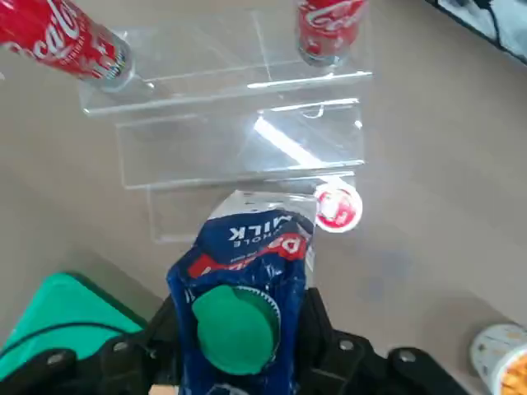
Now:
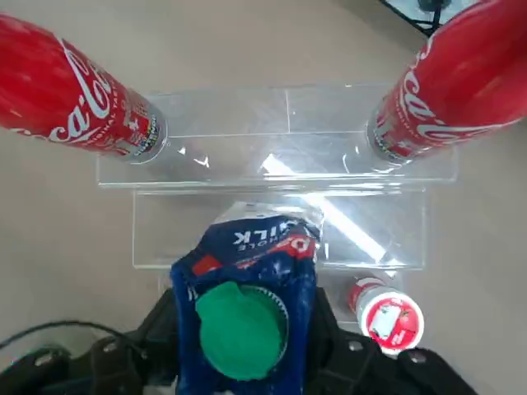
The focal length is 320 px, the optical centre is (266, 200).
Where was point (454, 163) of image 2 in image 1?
[369, 63]
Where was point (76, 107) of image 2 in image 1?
[50, 24]
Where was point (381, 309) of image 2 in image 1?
[326, 197]
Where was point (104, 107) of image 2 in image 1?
[73, 28]
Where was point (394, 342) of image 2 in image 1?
[338, 222]
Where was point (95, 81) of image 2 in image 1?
[63, 6]
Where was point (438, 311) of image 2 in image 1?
[390, 211]
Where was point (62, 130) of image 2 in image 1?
[43, 45]
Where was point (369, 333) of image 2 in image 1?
[318, 218]
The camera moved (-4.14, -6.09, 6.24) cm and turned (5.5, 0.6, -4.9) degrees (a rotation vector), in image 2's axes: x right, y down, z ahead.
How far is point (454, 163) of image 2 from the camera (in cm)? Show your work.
Match in image 1: (369, 63)
Lens distortion: small
Corrected for the turn = (369, 63) rotated by (-5.5, -0.6, 4.9) degrees = (372, 107)
Disparity in x = 372 - 454 = -82 px
Pixels from centre = 372 - 266 = 106 px
Depth = (focal length · move right - pixels from centre · move ahead) / disparity = (320 · (-4.14) - 106 · 6.24) / (-82) = (-1324.8 - 661.44) / (-82) = -1986.24 / (-82) = 24.2 cm
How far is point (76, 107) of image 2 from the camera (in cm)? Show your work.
Match in image 1: (50, 24)
Lens distortion: small
Corrected for the turn = (50, 24) rotated by (-5.5, -0.6, 4.9) degrees = (70, 44)
Disparity in y = 44 - 107 = -63 px
Pixels from centre = 44 - 200 = -156 px
Depth = (focal length · move down - pixels from centre · move ahead) / disparity = (320 · (-6.09) - (-156) · 6.24) / (-63) = (-1948.8 - (-973.44)) / (-63) = -975.36 / (-63) = 15.5 cm
